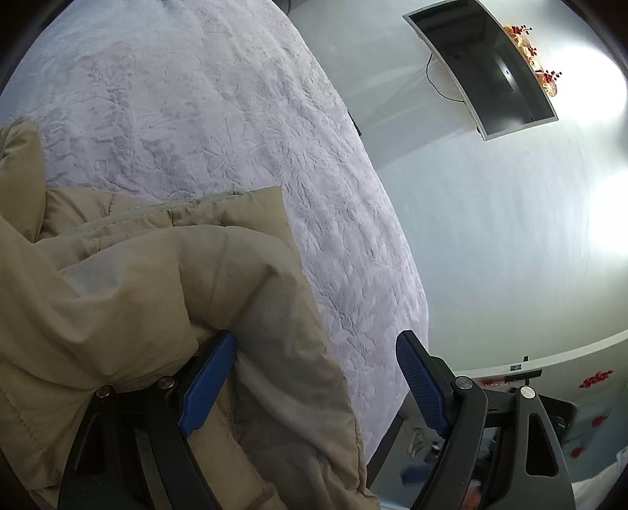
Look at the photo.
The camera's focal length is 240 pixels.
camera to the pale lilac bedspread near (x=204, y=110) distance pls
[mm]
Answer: That's 208 mm.
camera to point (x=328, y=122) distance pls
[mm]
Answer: That's 405 mm.
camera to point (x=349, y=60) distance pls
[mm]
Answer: That's 919 mm.
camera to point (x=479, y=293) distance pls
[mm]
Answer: That's 1164 mm.
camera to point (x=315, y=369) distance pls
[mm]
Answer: That's 108 mm.
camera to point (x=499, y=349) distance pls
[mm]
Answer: That's 1213 mm.
